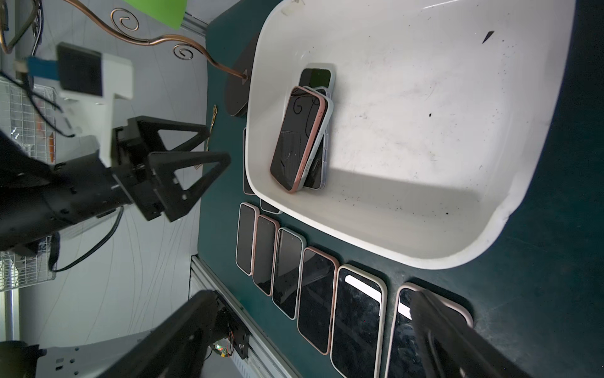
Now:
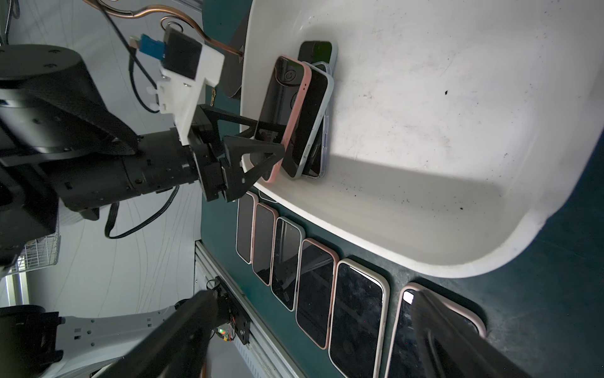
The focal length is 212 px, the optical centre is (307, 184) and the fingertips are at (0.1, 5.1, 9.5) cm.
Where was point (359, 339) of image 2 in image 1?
[360, 340]
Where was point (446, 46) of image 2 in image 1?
[429, 76]
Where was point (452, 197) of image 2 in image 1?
[438, 204]
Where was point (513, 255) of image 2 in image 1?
[487, 246]
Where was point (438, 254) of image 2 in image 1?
[428, 250]
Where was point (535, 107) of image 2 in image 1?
[501, 128]
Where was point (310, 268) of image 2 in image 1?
[312, 277]
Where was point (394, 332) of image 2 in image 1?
[392, 331]
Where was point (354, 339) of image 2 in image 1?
[355, 341]
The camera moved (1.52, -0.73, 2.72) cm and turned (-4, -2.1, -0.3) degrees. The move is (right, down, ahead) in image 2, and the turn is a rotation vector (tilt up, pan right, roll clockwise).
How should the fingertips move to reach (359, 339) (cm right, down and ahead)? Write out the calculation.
Same point in image 1: (360, 340)
Lens distortion: small
Without the rotation = (360, 340) rotated by (4, 2.1, 0.3) degrees = (365, 320)
Shift in y = 320 - 339 = -19 px
Pixels from centre = 320 - 184 = 136 px
Depth = (focal length · move down - pixels from centre · move ahead) / shift = (212 · (-0.73) - 136 · 2.72) / (-19) = (-154.76 - 369.92) / (-19) = -524.68 / (-19) = 27.6 cm
Right of the camera ≈ 6.8 cm
Down from the camera ≈ 18.8 cm
From the fingertips = (right, down, depth) - fingertips = (6.8, 18.8, 27.6) - (0.1, 5.1, 9.5) = (6.7, 13.7, 18.1) cm
Between the fingers? no
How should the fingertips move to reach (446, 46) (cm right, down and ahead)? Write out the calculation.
Same point in image 1: (429, 76)
Lens distortion: small
Without the rotation = (429, 76) rotated by (4, 2.1, 0.3) degrees = (445, 55)
Shift in y = 55 - 46 = 9 px, too small to triangulate
Estimated depth ≈ 20.9 cm
Right of the camera ≈ 13.7 cm
Down from the camera ≈ -12.7 cm
From the fingertips = (right, down, depth) - fingertips = (13.7, -12.7, 20.9) - (0.1, 5.1, 9.5) = (13.6, -17.8, 11.4) cm
Between the fingers? no
